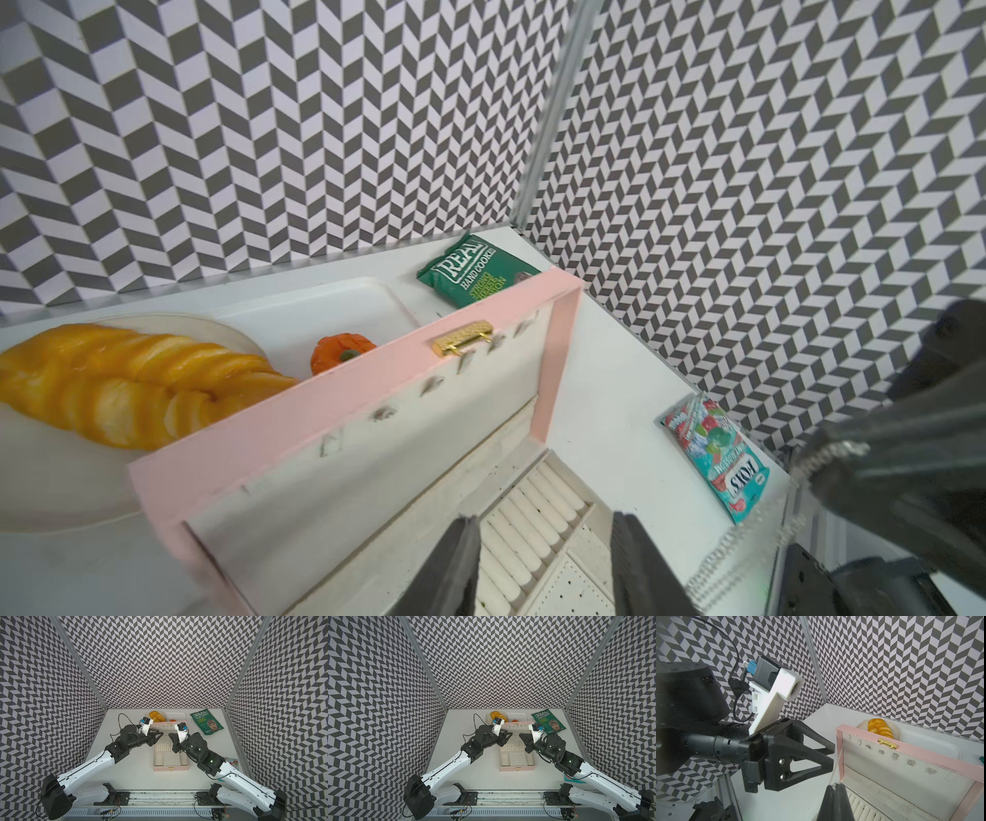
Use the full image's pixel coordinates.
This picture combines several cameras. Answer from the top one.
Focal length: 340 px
Input: what's the gap in depth from point 223,203 to point 539,60
Tell me briefly.
Output: Looks like 21.3 cm.
Input: farther from camera: point 543,99 or point 306,305? Tell me briefly.
Output: I'd go with point 543,99.
Input: I'm trying to figure out if point 236,468 or point 511,580 is closer to the camera. Which? Tell me briefly.
Output: Point 236,468, by the look of it.
Input: Compute the depth of point 539,552 in camera coordinates. Tell me briefly.
Output: It's about 30.2 cm away.
Input: Distance between point 236,468 and point 223,203 please
Tell me briefly.
Output: They're about 43.1 cm apart.
Input: how far away is point 543,99 from point 539,552
Tell me briefly.
Output: ~71.6 cm
